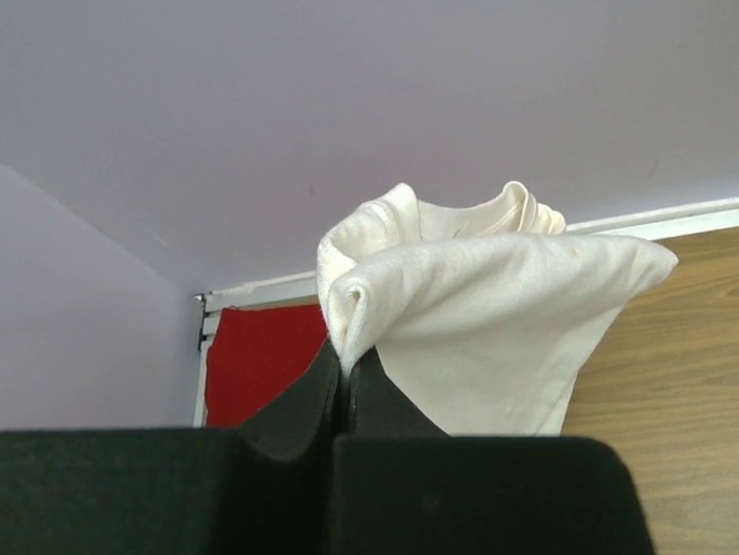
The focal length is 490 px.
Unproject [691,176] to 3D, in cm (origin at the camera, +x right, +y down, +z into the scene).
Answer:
(29.7, -9.4, 44.4)

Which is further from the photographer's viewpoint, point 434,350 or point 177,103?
point 177,103

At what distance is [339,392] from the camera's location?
0.101 metres

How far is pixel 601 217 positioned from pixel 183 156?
401 millimetres

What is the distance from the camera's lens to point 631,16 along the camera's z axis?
30.1cm

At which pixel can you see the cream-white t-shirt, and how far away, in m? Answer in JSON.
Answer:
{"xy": [493, 315], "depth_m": 0.178}

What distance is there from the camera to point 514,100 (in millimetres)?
357

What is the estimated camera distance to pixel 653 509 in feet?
1.233

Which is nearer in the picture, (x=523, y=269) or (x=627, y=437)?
(x=523, y=269)

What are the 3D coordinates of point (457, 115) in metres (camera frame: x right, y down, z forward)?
(0.066, -0.123, 0.368)

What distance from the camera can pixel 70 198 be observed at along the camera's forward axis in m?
0.430

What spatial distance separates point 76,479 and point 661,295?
50.5 cm

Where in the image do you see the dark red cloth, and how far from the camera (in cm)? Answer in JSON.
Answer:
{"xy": [263, 359], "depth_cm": 45.4}

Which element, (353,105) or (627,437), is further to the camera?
(627,437)

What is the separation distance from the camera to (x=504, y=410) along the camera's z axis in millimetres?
217

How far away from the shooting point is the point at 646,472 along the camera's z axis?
0.388m

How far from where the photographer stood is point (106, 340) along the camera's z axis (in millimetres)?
461

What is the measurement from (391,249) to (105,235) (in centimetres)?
42.4

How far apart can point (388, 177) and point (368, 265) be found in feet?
0.989
